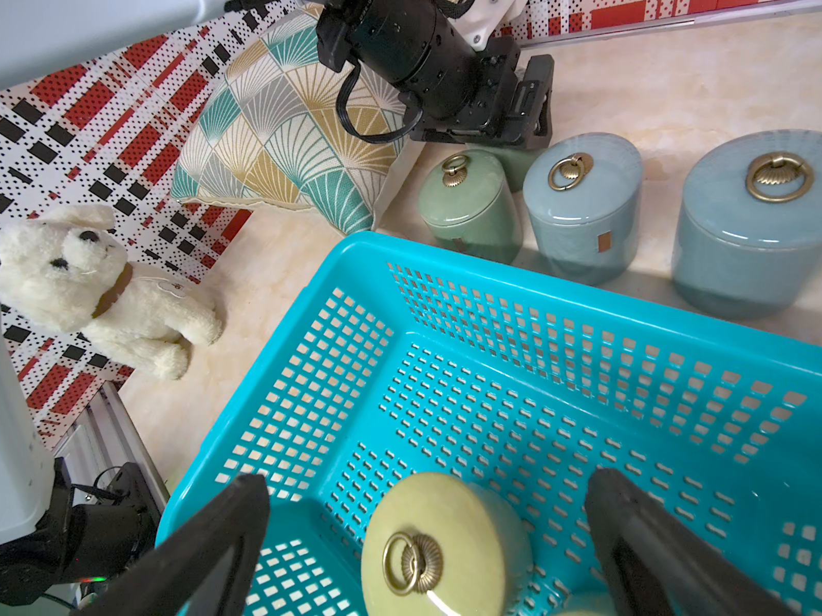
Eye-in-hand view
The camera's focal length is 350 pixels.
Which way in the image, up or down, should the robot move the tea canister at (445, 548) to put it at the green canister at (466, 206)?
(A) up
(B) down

A

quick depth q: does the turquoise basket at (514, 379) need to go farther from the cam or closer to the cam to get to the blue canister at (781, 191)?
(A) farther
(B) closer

B

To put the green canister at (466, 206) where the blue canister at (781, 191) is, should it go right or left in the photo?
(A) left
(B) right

B

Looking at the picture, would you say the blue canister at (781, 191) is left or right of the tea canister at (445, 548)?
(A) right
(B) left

A

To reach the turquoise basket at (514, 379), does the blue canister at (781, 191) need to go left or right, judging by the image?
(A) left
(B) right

A

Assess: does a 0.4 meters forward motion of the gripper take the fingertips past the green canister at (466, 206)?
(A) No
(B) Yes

B

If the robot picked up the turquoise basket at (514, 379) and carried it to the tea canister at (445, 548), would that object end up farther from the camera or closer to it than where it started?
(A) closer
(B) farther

A

